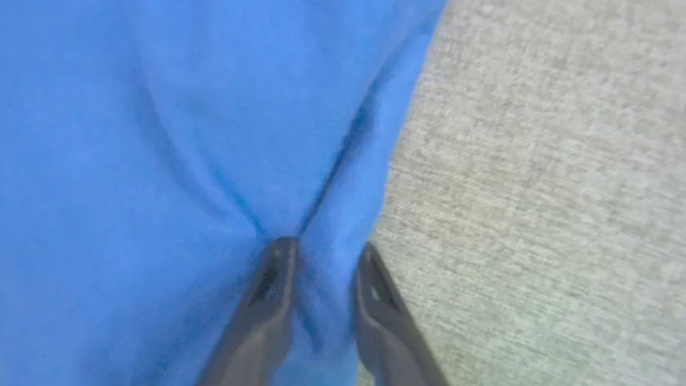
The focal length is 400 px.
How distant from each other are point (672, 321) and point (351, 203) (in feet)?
0.247

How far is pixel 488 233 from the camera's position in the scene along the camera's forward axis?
0.097 m

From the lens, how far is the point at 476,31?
0.101 m

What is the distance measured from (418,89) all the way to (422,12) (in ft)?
0.057

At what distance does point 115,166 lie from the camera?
9.9cm

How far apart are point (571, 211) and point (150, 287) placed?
0.334 feet

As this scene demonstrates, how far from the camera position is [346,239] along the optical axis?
9.3cm

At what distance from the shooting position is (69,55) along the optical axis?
0.334 ft

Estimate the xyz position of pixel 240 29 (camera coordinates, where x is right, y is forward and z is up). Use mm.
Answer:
(-24, 92, 38)

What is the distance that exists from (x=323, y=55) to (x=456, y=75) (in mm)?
33

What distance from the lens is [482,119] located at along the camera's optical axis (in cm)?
9.9

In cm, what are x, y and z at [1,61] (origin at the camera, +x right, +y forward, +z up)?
(-9.4, 10.1, 3.7)

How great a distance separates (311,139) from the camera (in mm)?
94

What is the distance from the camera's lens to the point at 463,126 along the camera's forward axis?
9.9 centimetres

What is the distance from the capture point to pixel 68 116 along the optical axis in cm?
10.1

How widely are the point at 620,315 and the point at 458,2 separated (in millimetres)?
82

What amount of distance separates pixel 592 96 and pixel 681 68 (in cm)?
2.0

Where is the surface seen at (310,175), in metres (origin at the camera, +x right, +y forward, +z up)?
(-0.008, 0.095, 0.004)
